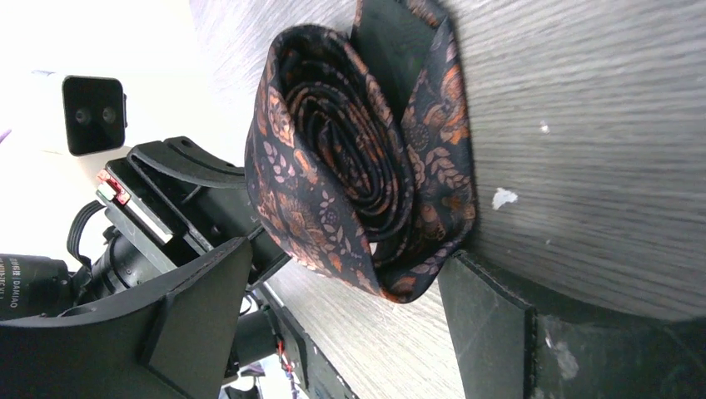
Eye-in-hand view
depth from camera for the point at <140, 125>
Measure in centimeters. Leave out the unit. 63
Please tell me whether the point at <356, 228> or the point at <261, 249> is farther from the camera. point at <261, 249>
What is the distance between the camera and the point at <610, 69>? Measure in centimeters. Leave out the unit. 8
